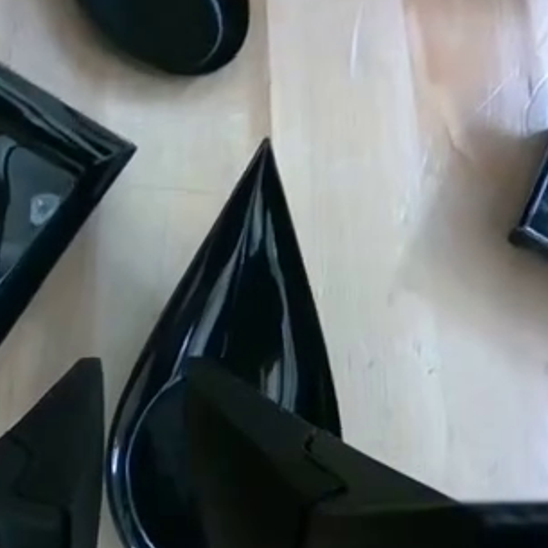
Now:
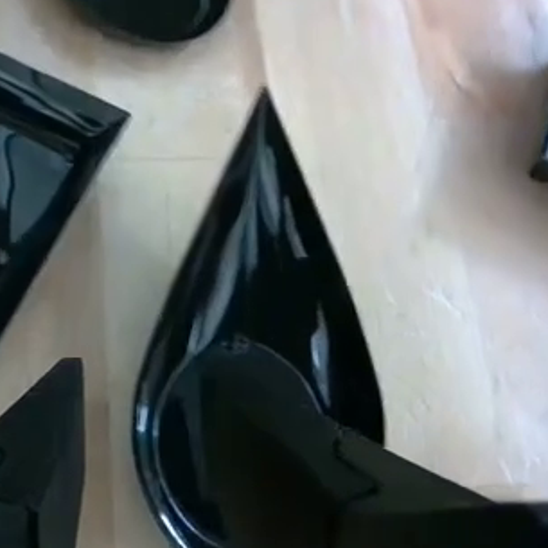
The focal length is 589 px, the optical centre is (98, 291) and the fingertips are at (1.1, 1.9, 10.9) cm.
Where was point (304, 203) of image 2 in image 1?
[290, 247]
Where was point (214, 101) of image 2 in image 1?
[219, 136]
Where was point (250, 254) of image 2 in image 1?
[236, 290]
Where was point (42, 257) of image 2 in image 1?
[44, 275]
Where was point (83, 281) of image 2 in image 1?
[74, 303]
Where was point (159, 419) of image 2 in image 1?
[130, 453]
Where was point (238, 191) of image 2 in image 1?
[234, 228]
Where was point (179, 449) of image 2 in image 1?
[146, 484]
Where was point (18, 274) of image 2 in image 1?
[15, 289]
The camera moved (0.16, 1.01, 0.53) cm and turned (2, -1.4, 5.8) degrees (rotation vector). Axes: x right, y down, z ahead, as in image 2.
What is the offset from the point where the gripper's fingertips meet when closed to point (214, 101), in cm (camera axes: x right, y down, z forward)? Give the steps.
Same point in image 1: (219, 136)
Lens distortion: small
Corrected for the turn = (219, 136) rotated by (-2, 1.4, -5.8) degrees = (218, 145)
Parallax in y = 145 − 101 = 44 px
Pixels from centre = 145 − 291 = -146 px
Depth = (focal length × move down − pixels from centre × move ahead) / parallax = (589 × 1.01 − (-146) × 0.53) / 44 = (594.89 − (-77.38)) / 44 = 672.27 / 44 = 15.3 cm
Right of the camera = (x − centre x) × depth / focal length = (214 − 98) × 15.3 / 589 = 3.0 cm
Down from the camera = (y − centre y) × depth / focal length = (101 − 291) × 15.3 / 589 = -4.9 cm
From the fingertips = (right, down, depth) − fingertips = (3.0, -4.9, 15.3) − (1.1, 1.9, 10.9) = (1.9, -6.8, 4.4) cm
Between the fingers? no
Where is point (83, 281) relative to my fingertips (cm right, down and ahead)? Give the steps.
Same point in image 1: (74, 303)
Lens distortion: small
Corrected for the turn = (74, 303) rotated by (-2, 1.4, -5.8) degrees = (91, 325)
Parallax in y = 325 − 281 = 44 px
Pixels from centre = 325 − 291 = 34 px
Depth = (focal length × move down − pixels from centre × move ahead) / parallax = (589 × 1.01 − 34 × 0.53) / 44 = (594.89 − 18.02) / 44 = 576.87 / 44 = 13.1 cm
Right of the camera = (x − centre x) × depth / focal length = (83 − 98) × 13.1 / 589 = -0.3 cm
Down from the camera = (y − centre y) × depth / focal length = (281 − 291) × 13.1 / 589 = -0.2 cm
From the fingertips = (right, down, depth) − fingertips = (-0.3, -0.2, 13.1) − (1.1, 1.9, 10.9) = (-1.4, -2.1, 2.2) cm
Between the fingers? no
